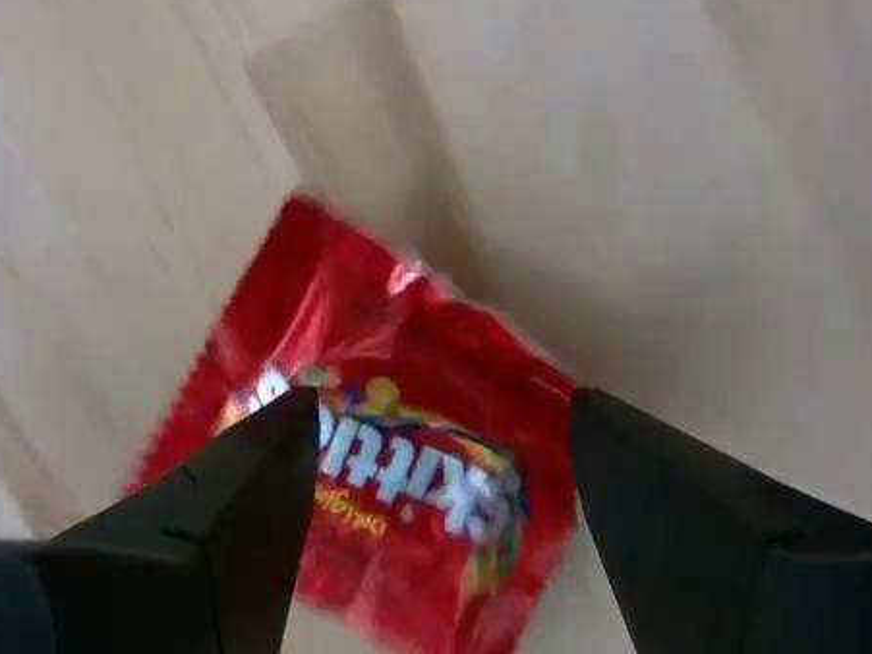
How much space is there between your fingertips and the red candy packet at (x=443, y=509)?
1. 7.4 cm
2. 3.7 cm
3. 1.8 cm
3. 1.8 cm
